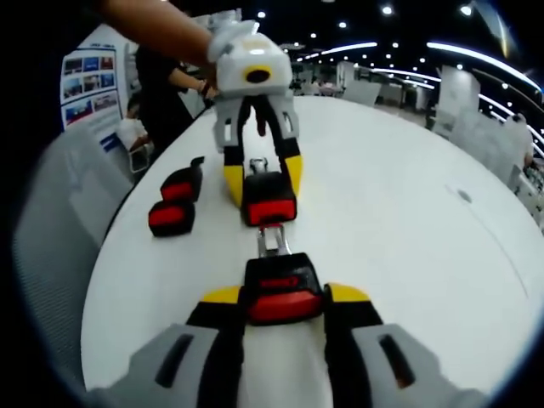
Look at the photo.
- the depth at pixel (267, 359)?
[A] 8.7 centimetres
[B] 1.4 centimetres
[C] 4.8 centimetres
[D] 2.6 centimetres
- A
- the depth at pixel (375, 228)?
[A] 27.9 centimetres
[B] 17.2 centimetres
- B
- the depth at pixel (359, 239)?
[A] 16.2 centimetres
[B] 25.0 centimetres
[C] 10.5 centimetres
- A
